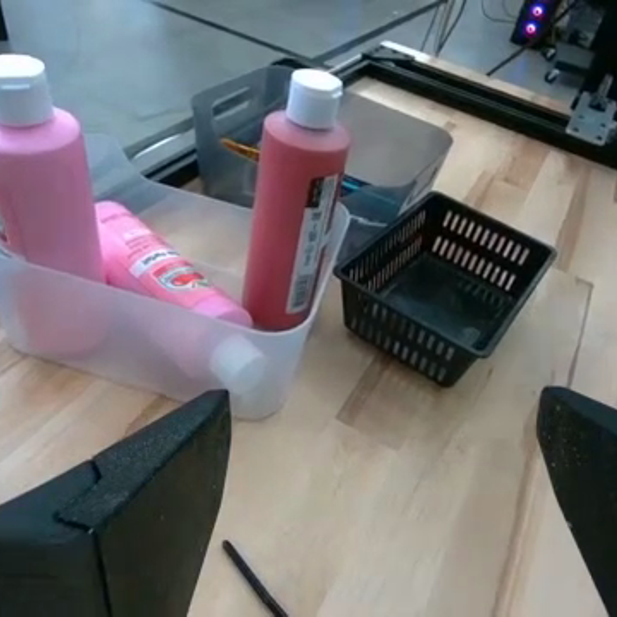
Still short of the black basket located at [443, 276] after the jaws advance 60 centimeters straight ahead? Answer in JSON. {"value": false}
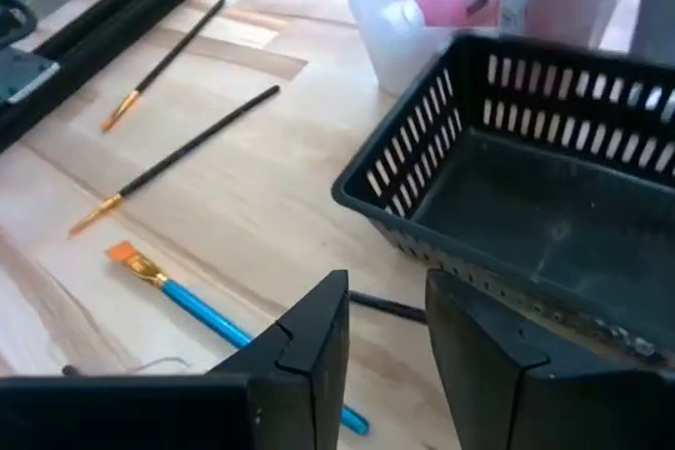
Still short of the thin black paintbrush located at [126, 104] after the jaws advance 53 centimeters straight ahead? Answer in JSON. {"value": false}
